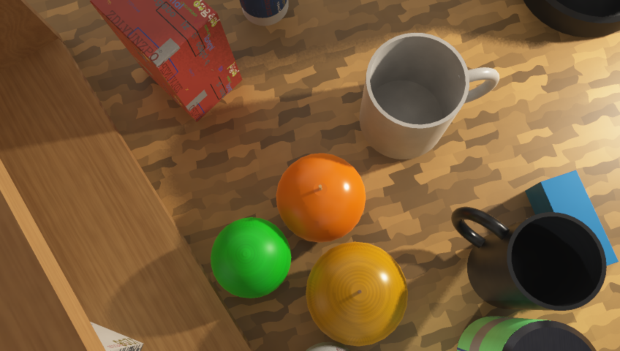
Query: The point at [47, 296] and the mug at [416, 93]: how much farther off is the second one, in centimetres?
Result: 32.3 cm
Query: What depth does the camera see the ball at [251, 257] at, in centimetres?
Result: 41.1 cm
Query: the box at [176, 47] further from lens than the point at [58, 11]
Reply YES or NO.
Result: NO
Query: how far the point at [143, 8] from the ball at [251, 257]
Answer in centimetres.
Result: 20.6 cm
